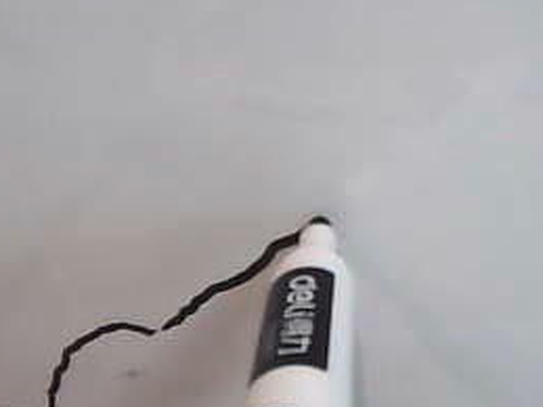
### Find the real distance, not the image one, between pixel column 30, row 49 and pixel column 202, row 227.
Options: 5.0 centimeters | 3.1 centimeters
5.0 centimeters

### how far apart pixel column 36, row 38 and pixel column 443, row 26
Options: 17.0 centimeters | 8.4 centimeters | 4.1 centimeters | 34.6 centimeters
8.4 centimeters

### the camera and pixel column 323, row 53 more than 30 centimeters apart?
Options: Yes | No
No

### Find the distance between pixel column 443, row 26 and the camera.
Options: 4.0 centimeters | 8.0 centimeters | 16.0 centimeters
16.0 centimeters

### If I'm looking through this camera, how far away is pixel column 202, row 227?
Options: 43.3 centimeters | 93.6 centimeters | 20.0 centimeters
20.0 centimeters

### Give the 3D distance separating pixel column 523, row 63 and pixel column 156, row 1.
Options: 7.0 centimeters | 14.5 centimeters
7.0 centimeters

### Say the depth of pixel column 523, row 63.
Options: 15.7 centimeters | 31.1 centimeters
15.7 centimeters

